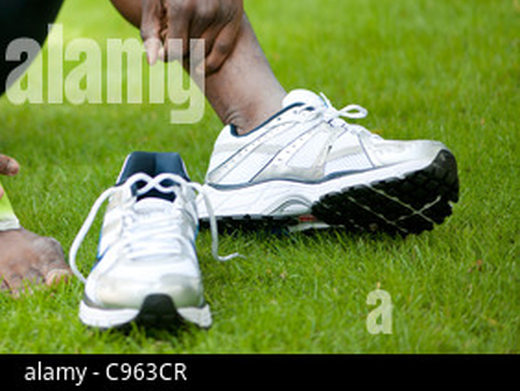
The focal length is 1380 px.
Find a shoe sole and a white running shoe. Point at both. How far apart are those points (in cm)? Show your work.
Shoe sole: at (349, 201), depth ≈ 147.8 cm
White running shoe: at (327, 174), depth ≈ 149.6 cm
Offset in the image plane ≈ 3.5 cm
Depth offset = 149.6 − 147.8 = 1.8 cm
Total distance = √(offset in the image plane² + depth offset²) = √(3.5² + 1.8²) = 3.9 cm
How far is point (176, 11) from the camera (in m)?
1.523
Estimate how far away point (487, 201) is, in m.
1.632
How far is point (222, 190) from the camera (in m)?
1.556
